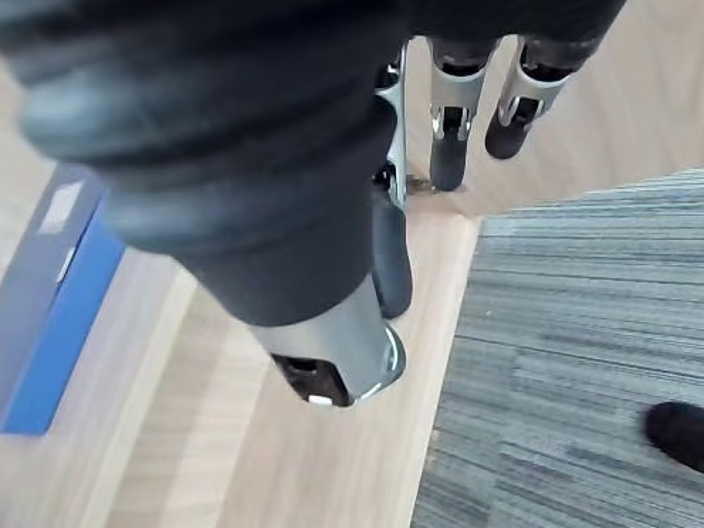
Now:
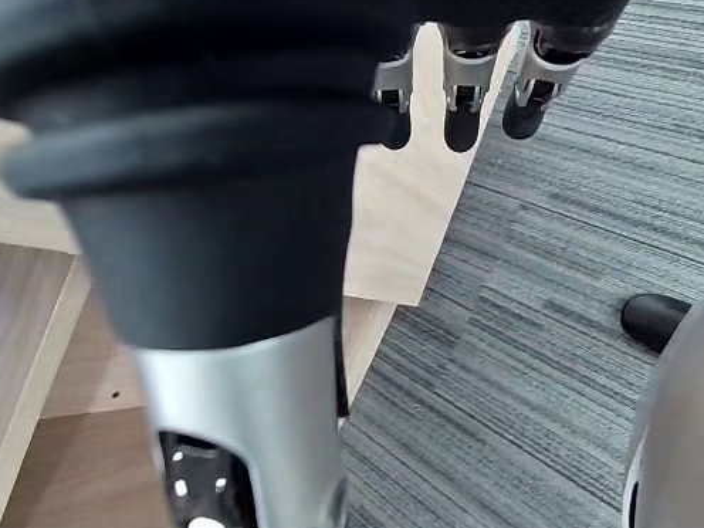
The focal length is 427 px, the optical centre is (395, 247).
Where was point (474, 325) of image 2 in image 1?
[502, 489]
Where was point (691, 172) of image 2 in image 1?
[665, 292]
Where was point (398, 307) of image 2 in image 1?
[420, 483]
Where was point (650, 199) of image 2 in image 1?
[637, 324]
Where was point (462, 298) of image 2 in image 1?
[483, 460]
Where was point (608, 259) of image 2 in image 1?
[616, 390]
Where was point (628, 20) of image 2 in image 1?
[567, 174]
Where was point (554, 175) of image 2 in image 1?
[540, 317]
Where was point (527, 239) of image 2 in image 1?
[532, 383]
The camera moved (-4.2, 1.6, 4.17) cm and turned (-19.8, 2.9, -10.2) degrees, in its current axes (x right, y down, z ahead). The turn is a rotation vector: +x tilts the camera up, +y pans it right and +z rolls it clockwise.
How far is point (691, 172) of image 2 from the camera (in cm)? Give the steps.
Match in image 1: (665, 292)
Lens distortion: small
Without the rotation = (665, 292) rotated by (19.8, -2.9, 10.2) degrees = (638, 189)
Shift in x = 638 - 691 = -53 px
Pixels from centre = 638 - 395 = 243 px
Depth = (focal length * move right - pixels from centre * move ahead) / shift = (427 * (-4.2) - 243 * 4.17) / (-53) = (-1793.4 - 1013.31) / (-53) = -2806.71 / (-53) = 53.0 cm
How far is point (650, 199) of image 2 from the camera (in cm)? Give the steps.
Match in image 1: (637, 324)
Lens distortion: small
Without the rotation = (637, 324) rotated by (19.8, -2.9, 10.2) degrees = (602, 214)
Shift in x = 602 - 650 = -48 px
Pixels from centre = 602 - 395 = 207 px
Depth = (focal length * move right - pixels from centre * move ahead) / shift = (427 * (-4.2) - 207 * 4.17) / (-48) = (-1793.4 - 863.19) / (-48) = -2656.59 / (-48) = 55.3 cm
